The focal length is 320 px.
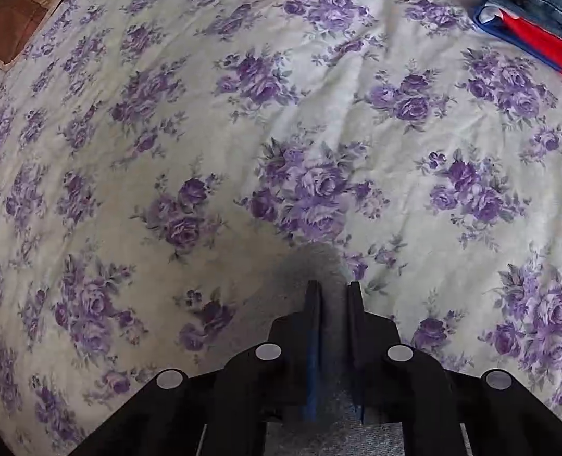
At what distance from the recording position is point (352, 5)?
21.7 cm

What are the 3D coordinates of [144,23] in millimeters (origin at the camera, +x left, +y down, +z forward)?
(153, -206, 263)

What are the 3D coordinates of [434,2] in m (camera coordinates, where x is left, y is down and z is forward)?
(-0.127, -0.200, 0.207)

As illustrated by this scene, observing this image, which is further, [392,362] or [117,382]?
[117,382]

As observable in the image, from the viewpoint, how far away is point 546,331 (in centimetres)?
13.2

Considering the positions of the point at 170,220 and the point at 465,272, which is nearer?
the point at 465,272

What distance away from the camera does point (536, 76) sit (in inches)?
6.73

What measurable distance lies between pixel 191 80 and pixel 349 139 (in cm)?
12.4

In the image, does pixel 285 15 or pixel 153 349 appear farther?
pixel 285 15

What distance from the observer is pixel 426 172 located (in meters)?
0.174

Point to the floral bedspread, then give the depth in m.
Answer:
[332,115], 0.196 m

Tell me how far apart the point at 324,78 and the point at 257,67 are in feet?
0.158

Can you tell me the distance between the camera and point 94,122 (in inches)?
9.37

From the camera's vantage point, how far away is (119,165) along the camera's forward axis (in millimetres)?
211

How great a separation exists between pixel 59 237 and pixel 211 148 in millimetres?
148

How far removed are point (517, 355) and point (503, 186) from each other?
0.103m

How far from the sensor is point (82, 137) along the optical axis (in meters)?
0.237

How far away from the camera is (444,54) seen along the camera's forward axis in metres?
0.193
